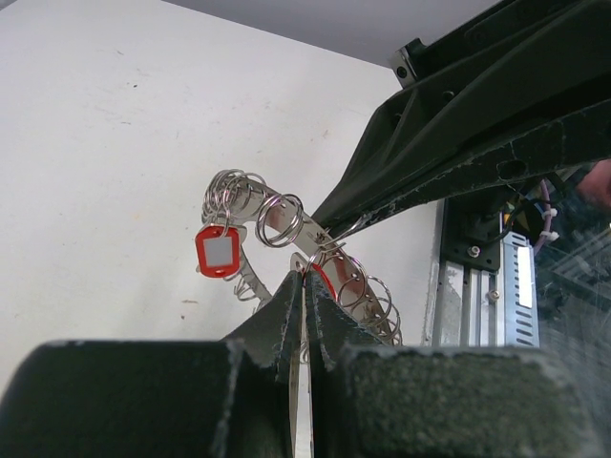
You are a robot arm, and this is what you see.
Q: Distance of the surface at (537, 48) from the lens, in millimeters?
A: 118 millimetres
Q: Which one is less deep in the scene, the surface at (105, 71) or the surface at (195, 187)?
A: The surface at (195, 187)
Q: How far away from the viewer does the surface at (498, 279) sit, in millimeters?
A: 437 millimetres
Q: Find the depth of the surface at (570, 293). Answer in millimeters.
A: 440 millimetres
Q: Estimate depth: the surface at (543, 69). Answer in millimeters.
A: 119 millimetres
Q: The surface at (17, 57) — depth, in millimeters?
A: 513 millimetres
